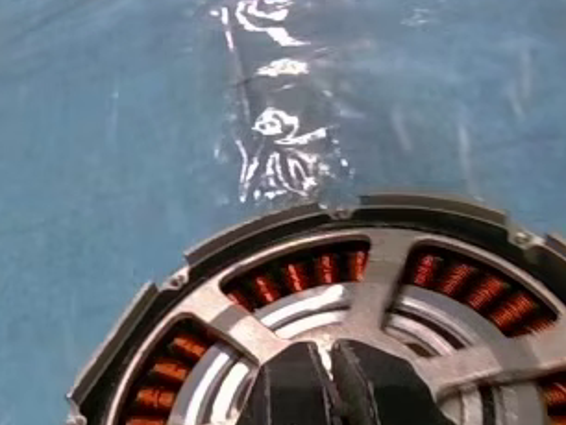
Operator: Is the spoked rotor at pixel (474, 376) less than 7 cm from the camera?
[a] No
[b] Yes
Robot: a
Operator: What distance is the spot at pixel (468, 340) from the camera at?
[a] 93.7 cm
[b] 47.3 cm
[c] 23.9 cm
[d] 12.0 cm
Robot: d
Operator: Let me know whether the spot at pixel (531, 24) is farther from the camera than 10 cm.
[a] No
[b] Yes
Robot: b
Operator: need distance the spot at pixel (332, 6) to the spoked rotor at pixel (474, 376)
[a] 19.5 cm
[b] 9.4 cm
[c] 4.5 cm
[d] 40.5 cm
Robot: a
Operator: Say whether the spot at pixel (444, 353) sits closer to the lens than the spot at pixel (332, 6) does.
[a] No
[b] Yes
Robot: b
